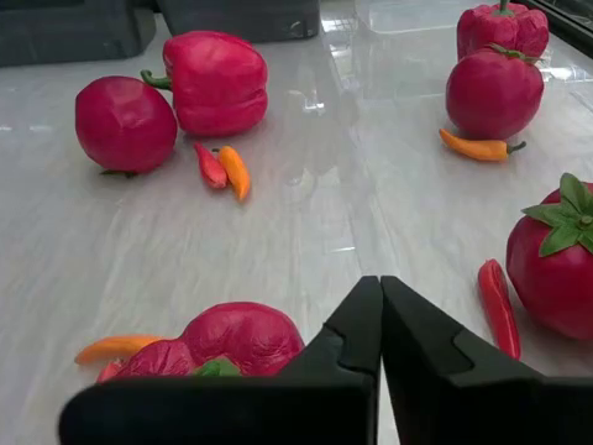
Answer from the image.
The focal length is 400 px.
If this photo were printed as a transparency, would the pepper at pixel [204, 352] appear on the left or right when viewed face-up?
left
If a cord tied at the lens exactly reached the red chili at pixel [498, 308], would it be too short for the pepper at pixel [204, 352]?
no
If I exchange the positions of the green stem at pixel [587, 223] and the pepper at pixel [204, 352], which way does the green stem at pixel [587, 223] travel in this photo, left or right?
left
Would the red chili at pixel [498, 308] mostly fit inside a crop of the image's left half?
no
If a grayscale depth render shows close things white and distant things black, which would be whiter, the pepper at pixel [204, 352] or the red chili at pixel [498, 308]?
the pepper
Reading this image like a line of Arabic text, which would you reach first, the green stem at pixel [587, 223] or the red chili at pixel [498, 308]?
the green stem
